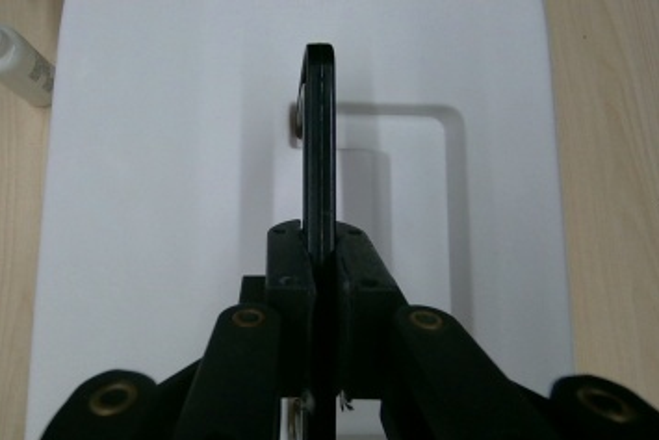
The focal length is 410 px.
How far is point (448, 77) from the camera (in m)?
0.144
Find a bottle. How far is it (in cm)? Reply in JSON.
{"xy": [4, 56], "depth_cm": 23.8}
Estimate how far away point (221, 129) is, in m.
0.142
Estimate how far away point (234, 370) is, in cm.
5.8
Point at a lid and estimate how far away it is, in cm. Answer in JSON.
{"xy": [158, 186], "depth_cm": 13.9}
